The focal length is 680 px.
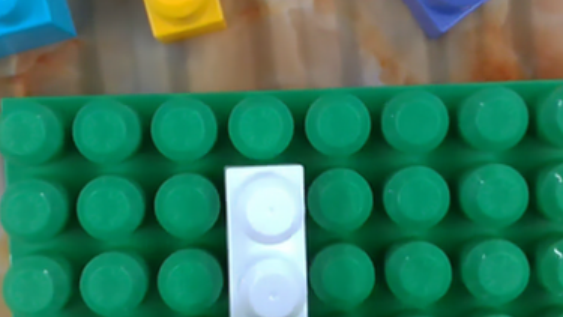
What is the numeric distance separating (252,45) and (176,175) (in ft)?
0.377

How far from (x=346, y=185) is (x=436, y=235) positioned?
39 mm

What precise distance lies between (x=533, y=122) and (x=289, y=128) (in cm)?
8.6

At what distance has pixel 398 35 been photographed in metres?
0.313

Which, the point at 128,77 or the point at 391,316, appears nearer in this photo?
the point at 391,316

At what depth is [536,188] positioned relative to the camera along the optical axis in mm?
230

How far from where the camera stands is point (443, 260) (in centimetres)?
21.9

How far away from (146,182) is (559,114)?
0.454 feet

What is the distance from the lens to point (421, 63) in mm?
314

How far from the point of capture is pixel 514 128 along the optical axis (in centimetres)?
22.2

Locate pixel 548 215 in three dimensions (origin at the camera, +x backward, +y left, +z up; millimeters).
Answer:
(-227, -89, -19)

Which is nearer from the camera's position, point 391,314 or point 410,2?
point 391,314

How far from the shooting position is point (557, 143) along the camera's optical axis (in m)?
0.228

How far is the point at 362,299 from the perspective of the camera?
0.215 metres

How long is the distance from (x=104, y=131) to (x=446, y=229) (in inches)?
4.66

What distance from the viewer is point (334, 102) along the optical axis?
0.714ft

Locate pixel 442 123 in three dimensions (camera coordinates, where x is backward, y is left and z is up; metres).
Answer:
(-0.220, -0.052, 0.011)

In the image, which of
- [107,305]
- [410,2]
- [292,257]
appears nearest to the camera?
[292,257]

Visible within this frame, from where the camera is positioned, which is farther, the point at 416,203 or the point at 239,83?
the point at 239,83

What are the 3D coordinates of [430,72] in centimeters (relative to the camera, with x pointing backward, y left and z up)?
(-31.4, -6.8, 3.9)

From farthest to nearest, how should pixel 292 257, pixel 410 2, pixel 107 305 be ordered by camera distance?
pixel 410 2 > pixel 107 305 > pixel 292 257

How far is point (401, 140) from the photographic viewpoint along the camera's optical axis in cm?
22.0
